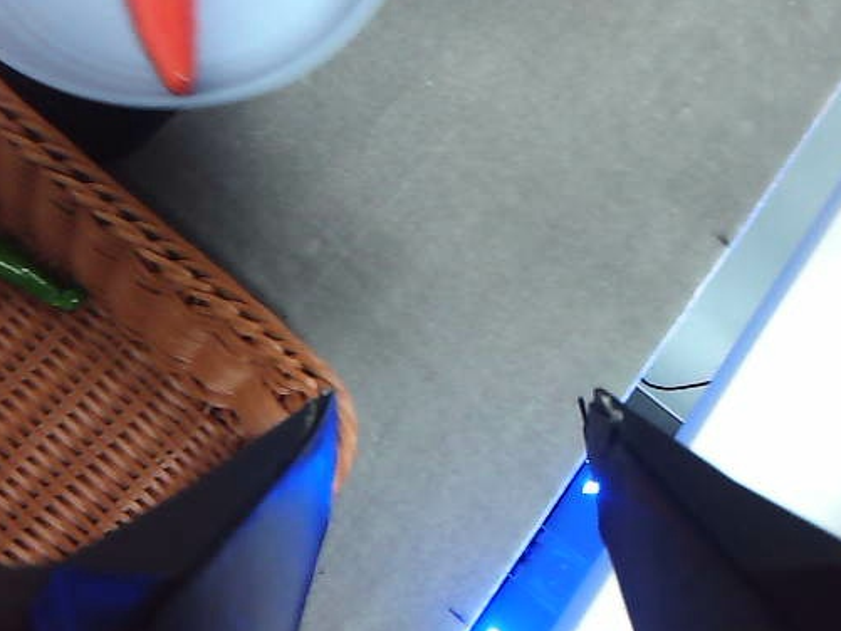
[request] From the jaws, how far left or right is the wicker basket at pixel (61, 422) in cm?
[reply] left 16.3
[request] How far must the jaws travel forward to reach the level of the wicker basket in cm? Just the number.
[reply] 15.4
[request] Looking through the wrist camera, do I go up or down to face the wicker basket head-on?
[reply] down
